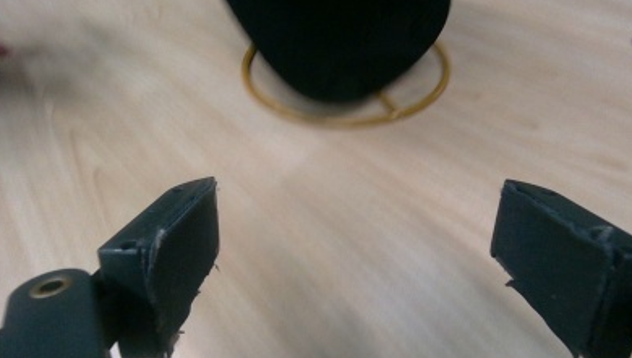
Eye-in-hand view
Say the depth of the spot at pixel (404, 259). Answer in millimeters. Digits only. 164
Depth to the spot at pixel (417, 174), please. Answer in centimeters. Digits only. 19.9
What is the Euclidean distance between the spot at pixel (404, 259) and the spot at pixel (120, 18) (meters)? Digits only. 0.363
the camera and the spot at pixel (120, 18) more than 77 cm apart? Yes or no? No.
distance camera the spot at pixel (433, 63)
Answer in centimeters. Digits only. 27.3
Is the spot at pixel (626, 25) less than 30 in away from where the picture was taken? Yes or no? Yes.
